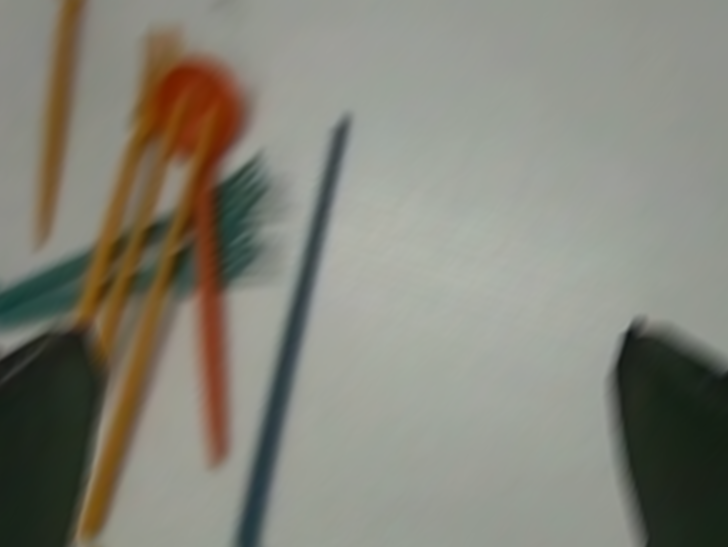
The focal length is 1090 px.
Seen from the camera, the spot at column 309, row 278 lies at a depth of 44.6 cm.
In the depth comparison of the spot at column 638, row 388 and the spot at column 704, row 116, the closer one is the spot at column 638, row 388.
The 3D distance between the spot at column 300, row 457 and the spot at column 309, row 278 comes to 7.2 cm.
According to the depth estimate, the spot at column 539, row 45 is 44.2 cm from the camera.
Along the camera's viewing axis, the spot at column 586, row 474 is 39.0 cm out.
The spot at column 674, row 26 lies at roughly 42.5 cm from the camera.
